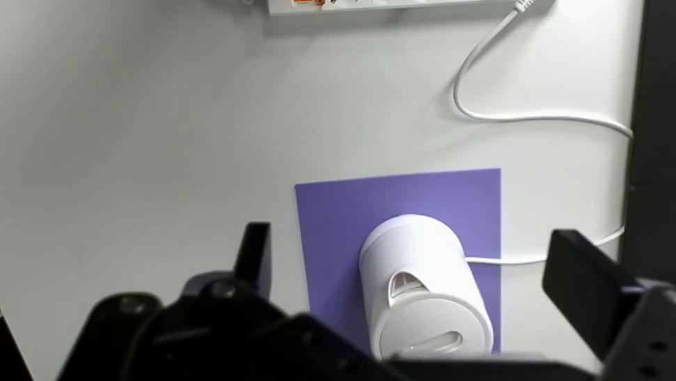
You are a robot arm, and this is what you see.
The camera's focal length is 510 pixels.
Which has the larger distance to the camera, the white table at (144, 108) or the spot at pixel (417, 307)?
the white table at (144, 108)
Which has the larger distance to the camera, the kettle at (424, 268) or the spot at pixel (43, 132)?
the spot at pixel (43, 132)
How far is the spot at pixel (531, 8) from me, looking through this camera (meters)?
0.584 meters
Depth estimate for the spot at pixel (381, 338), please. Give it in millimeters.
518 millimeters
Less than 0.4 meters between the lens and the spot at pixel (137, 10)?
no
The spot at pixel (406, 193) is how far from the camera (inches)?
25.9 inches
